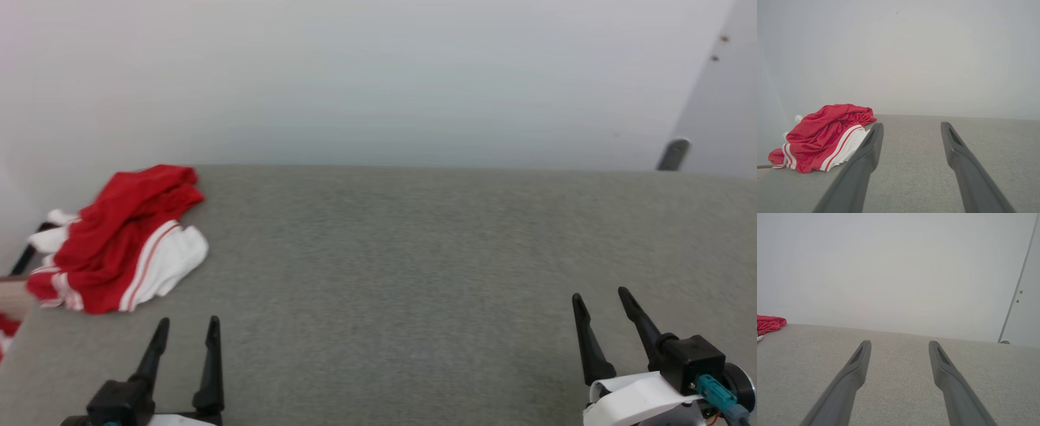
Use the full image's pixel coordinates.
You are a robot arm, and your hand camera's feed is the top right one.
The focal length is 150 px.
depth reading for the point at (828, 179) (centimeters): 29
sensor-to-garment located at (824, 137) distance (centimeters): 34
direct distance the point at (812, 192)–the garment located at (824, 137) (centimeters): 11
greater camera distance (the point at (814, 168), the point at (967, 26)): point at (967, 26)
camera proximity the point at (879, 72) vs the point at (812, 192): point at (812, 192)
Distance (the point at (879, 72), the point at (967, 26)) (centimeters): 38
